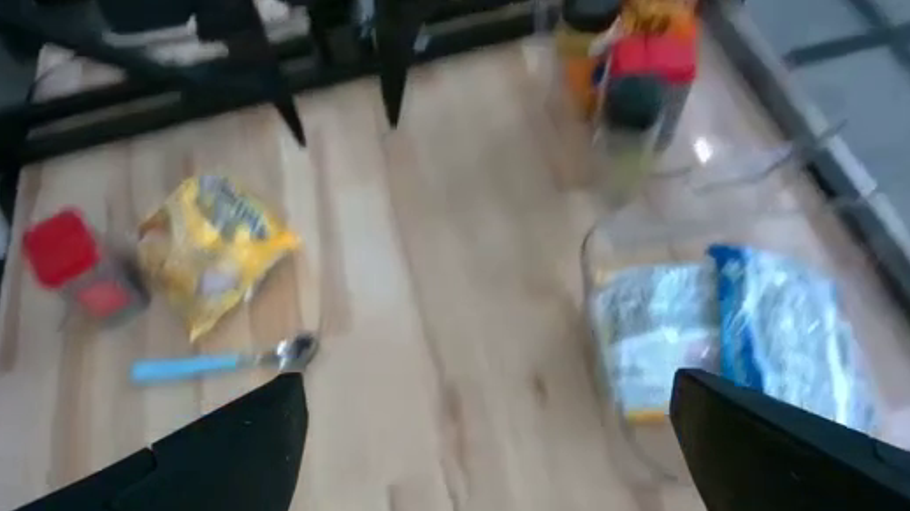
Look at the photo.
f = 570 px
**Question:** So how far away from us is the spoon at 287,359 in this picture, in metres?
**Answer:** approx. 0.455 metres

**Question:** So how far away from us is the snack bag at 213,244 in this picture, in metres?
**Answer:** approx. 0.468 metres

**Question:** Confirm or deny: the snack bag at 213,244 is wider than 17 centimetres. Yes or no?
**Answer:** no

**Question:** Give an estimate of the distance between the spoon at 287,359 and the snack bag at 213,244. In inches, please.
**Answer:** approx. 4.5 inches

